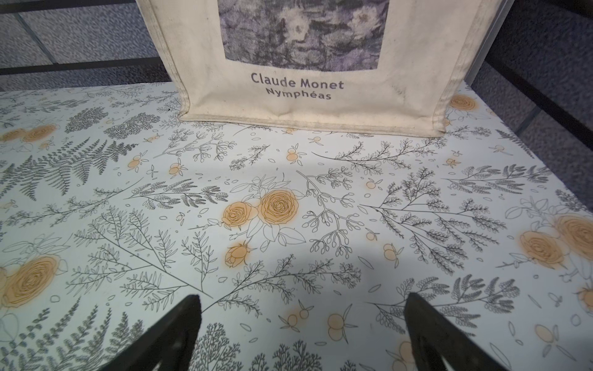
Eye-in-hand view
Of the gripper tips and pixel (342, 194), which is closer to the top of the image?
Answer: pixel (342, 194)
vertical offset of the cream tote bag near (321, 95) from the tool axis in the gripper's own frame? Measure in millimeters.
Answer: up by 67
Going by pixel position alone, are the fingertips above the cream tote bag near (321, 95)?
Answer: no
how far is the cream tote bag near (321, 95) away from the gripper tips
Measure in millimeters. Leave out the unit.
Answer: 228
